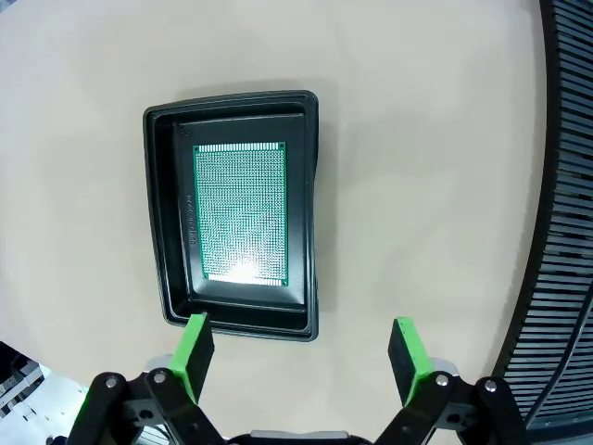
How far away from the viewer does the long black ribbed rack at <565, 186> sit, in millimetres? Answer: approximately 192 mm
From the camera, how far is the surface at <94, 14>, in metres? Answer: approximately 0.251 m
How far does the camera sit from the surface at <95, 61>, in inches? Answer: approximately 10.4 in
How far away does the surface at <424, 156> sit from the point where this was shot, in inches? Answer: approximately 9.1 in
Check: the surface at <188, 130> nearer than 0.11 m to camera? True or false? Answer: false
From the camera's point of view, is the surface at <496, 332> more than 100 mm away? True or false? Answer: true
